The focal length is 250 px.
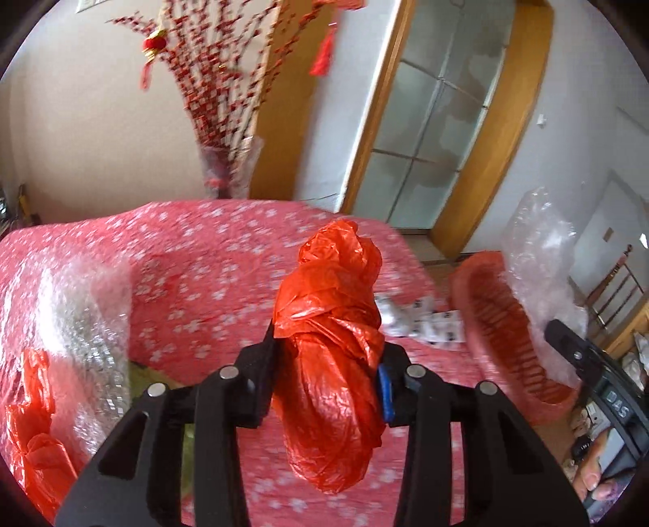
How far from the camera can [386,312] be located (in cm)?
20.6

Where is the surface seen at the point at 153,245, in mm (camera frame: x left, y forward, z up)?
(178, 220, 21)

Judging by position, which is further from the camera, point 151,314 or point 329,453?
point 151,314

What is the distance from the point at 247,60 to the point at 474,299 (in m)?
0.802

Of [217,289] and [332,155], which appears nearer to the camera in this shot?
[217,289]

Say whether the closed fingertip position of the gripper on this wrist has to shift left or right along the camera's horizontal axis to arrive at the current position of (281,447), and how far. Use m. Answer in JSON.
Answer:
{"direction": "left", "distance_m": 0.027}

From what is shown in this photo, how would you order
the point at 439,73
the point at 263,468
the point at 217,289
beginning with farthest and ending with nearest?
1. the point at 439,73
2. the point at 217,289
3. the point at 263,468

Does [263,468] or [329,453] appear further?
[263,468]

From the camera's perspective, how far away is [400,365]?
82mm

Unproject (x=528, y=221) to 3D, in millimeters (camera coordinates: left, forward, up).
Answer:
(-141, 125, 29)

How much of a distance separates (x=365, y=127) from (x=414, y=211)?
95.2 centimetres

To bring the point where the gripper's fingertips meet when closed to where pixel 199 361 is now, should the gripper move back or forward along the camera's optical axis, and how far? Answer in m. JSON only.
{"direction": "forward", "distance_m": 0.026}

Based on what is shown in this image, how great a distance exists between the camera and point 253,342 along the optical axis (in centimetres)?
18.1

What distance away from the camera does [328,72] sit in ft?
1.929

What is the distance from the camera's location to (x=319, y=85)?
61.4 centimetres

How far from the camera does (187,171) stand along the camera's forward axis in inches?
26.74

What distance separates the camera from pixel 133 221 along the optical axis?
227mm

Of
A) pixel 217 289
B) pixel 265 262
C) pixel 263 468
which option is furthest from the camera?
pixel 265 262

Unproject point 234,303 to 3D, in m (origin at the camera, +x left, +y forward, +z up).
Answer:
(0.076, 0.203, -0.033)

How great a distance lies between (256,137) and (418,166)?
1147 millimetres

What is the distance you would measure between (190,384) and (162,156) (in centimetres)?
75.0

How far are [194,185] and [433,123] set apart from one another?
121.9 centimetres

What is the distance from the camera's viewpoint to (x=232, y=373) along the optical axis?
74 millimetres

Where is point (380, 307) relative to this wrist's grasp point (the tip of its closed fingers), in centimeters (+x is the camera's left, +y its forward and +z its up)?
(-5.0, 7.8, -0.2)

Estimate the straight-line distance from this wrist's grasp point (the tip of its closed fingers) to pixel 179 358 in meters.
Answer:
0.114

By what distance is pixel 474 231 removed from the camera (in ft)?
4.744

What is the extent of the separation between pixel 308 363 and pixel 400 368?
3.3 cm
